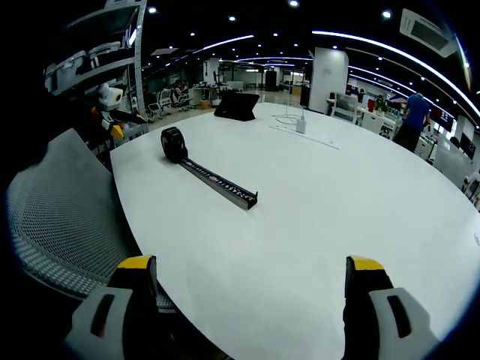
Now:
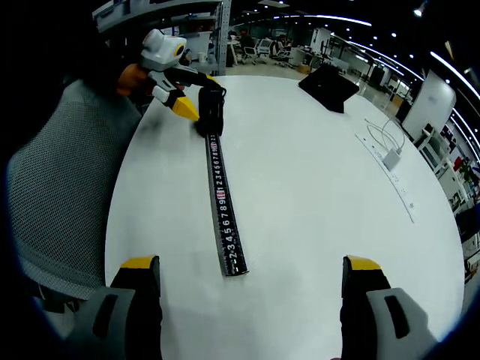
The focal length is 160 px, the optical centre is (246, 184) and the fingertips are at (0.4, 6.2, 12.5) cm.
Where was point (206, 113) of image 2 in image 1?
[174, 145]
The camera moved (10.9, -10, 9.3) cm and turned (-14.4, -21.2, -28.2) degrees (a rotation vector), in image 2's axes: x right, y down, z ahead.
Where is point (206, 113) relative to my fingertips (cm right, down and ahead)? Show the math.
In image 1: (174, 145)
Lens distortion: small
Corrected for the turn = (174, 145) rotated by (14.4, 21.2, 28.2) degrees = (269, 87)
Disparity in x = 269 − 206 = 63 px
Pixels from centre = 269 − 246 = 23 px
Depth = (focal length × move right − pixels from centre × move ahead) ÷ disparity = (160 × 10.9 − 23 × 9.3) ÷ 63 = (1744 − 213.9) ÷ 63 = 1530.1 ÷ 63 = 24.3 cm
Right of the camera ≈ -6.6 cm
Down from the camera ≈ -11.8 cm
From the fingertips = (right, down, depth) − fingertips = (-6.6, -11.8, 24.3) − (0.4, 6.2, 12.5) = (-7.0, -18.0, 11.8) cm
Is that point where the fingertips would close? no
